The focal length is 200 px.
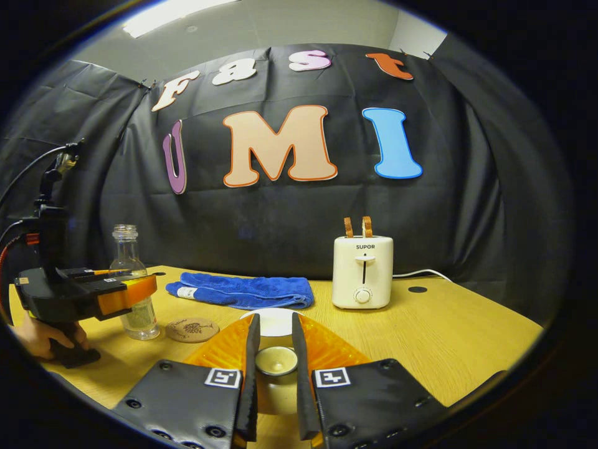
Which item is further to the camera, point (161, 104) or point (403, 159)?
point (161, 104)

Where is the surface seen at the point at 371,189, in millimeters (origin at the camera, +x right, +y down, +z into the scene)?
(231, -123, 590)

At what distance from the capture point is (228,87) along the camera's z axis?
25.57 inches

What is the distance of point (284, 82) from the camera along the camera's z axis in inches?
24.67

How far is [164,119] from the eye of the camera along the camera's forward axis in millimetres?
686

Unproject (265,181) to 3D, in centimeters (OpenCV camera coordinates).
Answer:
(-11.0, -16.0, 63.2)

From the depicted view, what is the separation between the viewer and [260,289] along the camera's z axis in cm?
46.3

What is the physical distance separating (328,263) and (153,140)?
1.004 m

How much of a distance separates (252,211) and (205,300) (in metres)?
0.362

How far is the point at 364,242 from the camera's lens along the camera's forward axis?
38.0 cm

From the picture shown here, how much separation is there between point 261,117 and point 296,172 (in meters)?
0.277

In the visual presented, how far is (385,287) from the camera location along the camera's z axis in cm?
36.6

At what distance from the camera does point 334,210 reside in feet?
2.012

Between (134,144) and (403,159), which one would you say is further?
(134,144)

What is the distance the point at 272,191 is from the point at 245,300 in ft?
1.280

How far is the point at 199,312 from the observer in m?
0.348

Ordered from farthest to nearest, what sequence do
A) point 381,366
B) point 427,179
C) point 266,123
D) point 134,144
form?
point 134,144 > point 266,123 > point 427,179 > point 381,366

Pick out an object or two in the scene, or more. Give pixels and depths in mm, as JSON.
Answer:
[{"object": "white ceramic teacup lid", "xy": [276, 360], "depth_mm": 89}, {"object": "round brown coaster", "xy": [192, 328], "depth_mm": 263}]
